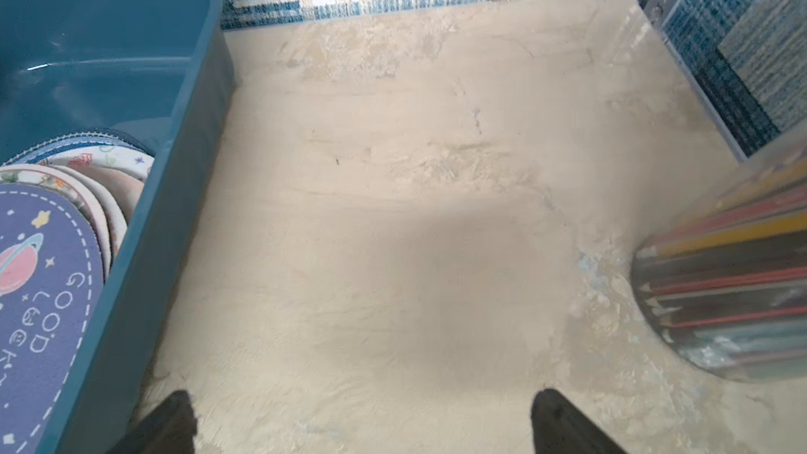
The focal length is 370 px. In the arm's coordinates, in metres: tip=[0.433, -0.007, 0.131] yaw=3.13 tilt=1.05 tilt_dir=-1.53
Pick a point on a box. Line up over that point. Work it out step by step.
Box: pixel (17, 54)
Going straight down, the gripper lands at: (383, 444)
Offset right in the picture ≈ -0.329 m
Offset up in the picture ≈ 0.281 m
Picture right, in the arm's axes = (cos(yaw), sin(yaw)) = (cos(3.13), sin(3.13)) = (-1.000, 0.012)
Picture up, in the arm's axes = (-sin(yaw), cos(yaw)) = (-0.012, -1.000)
Move = offset right * picture right + offset up * picture up = -0.329 * (-1.000, 0.012) + 0.281 * (-0.012, -1.000) = (0.326, -0.285) m
Goal = tip + move = (0.433, -0.007) + (0.326, -0.285) = (0.759, -0.292) m
Distance to move = sqrt(0.326^2 + (-0.285)^2) = 0.433 m
Lined up to begin with (within 0.02 m)? 0.433 >= 0.02, so no
